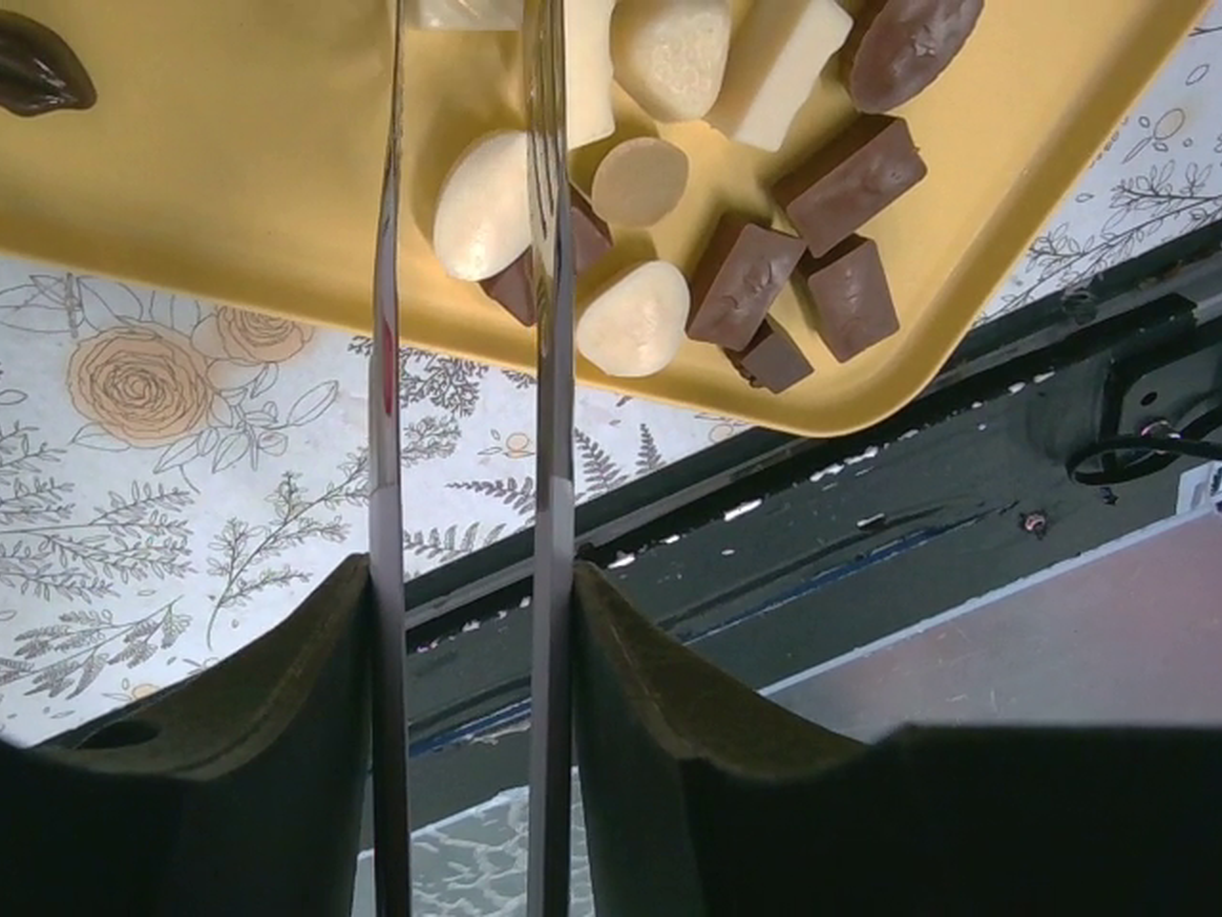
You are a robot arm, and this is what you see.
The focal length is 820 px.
If the yellow tray located at (195, 190) were pushed directly toward the centre of the photo, which way would it move in the image, right or left? -> right
If one sentence says the yellow tray located at (195, 190) is not left of centre and another says the yellow tray located at (195, 190) is not right of centre, which sentence is wrong, the second or the first? -> the first
